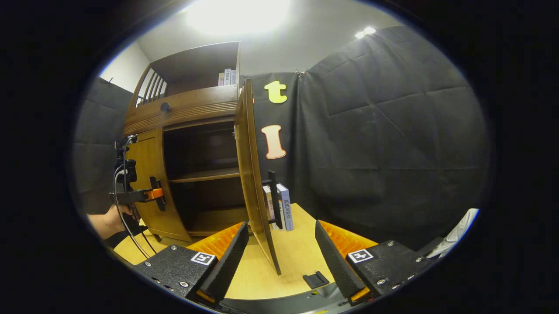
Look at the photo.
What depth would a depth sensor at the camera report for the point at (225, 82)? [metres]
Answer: 0.635 m.
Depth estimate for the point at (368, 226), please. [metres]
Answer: 0.611 m.
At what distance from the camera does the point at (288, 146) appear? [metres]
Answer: 1.241 m.
